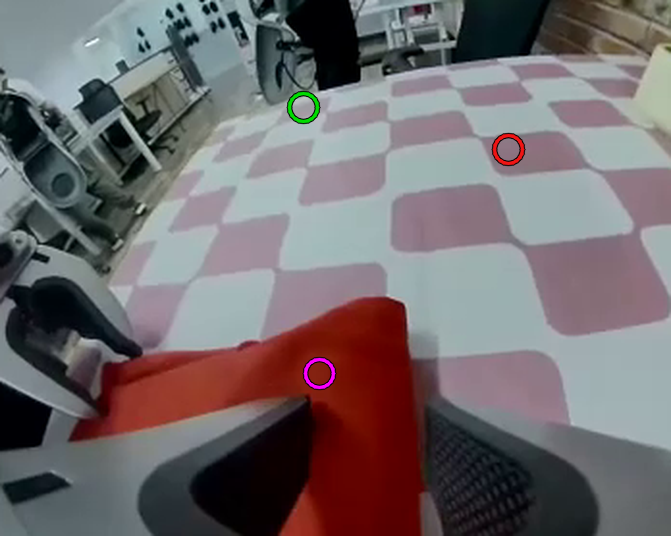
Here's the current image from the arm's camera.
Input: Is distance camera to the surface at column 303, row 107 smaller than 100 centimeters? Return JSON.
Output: {"estimate": true}
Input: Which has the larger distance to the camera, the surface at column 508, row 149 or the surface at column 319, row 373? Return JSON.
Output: {"estimate": "surface at column 508, row 149"}
